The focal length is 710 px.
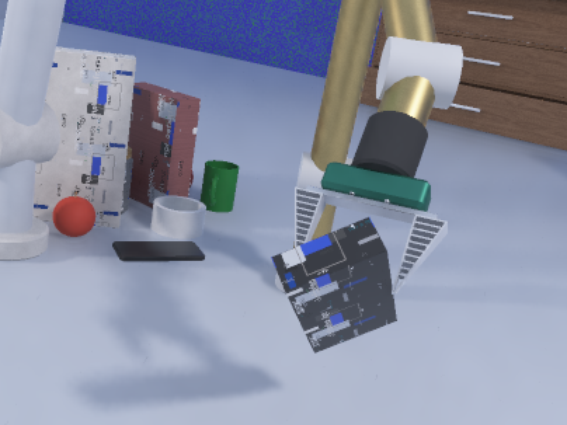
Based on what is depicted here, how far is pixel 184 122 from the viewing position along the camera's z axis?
4.247ft

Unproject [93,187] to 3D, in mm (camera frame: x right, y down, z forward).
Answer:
(-323, -43, 1187)

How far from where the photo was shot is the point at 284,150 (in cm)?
201.4

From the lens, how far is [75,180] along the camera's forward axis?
1177 mm

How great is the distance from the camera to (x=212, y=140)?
1992 mm

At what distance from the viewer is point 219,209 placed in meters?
1.394

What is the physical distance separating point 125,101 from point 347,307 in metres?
0.641

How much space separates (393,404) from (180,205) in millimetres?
596

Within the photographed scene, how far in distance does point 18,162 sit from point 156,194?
373 millimetres

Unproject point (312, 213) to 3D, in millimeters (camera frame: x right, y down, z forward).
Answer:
(27, 1, 709)

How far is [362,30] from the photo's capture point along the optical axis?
3.018 feet

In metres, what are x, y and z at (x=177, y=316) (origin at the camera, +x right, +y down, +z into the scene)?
(-0.142, 0.139, 0.946)

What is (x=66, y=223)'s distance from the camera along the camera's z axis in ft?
3.644

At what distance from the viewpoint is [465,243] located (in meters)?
1.470

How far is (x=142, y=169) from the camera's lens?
1.353m

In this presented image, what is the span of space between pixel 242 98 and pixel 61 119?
65.96 inches

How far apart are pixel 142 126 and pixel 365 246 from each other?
2.738 ft

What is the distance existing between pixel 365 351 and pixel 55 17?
60.4 centimetres
